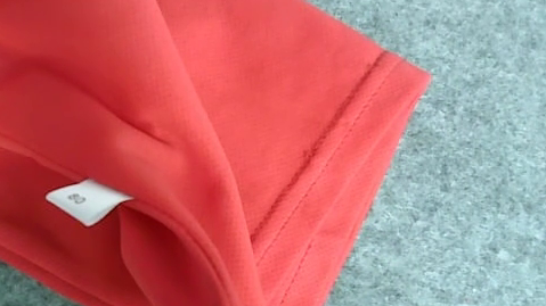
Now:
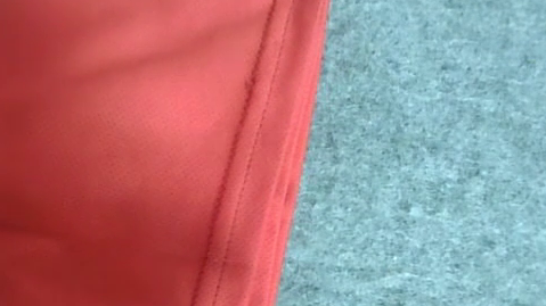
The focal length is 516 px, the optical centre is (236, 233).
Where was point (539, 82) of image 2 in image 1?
out of view
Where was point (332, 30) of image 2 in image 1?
[468, 82]
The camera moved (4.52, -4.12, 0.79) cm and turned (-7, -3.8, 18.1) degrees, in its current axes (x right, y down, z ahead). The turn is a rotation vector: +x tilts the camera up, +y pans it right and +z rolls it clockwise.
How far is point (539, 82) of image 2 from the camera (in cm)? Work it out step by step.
In image 1: out of view, so can't triangulate
Depth by eye ≈ 18.4 cm
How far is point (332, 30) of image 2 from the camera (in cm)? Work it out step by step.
In image 1: (468, 82)
Lens distortion: small
With the camera's turn undone = (468, 82) rotated by (7, 3.8, -18.1) degrees = (449, -72)
Parallax in x = 449 - 332 = 117 px
Pixels from centre = 449 - 236 = 213 px
Depth = (focal length × move right - pixels from centre × move ahead) / parallax = (516 × 4.52 - 213 × 0.79) / 117 = (2332.32 - 168.27) / 117 = 2164.05 / 117 = 18.5 cm
